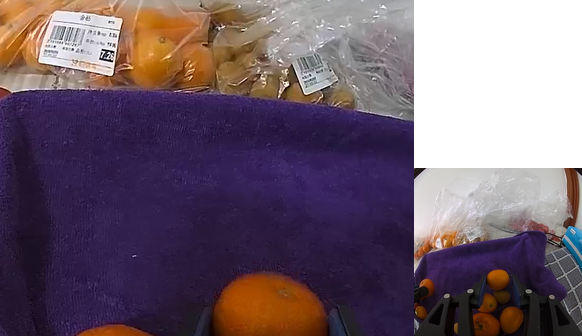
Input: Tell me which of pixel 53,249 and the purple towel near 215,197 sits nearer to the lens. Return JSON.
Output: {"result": "pixel 53,249"}
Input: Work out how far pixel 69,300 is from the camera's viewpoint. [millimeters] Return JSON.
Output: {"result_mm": 137}
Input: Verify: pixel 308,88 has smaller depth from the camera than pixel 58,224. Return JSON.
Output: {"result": false}
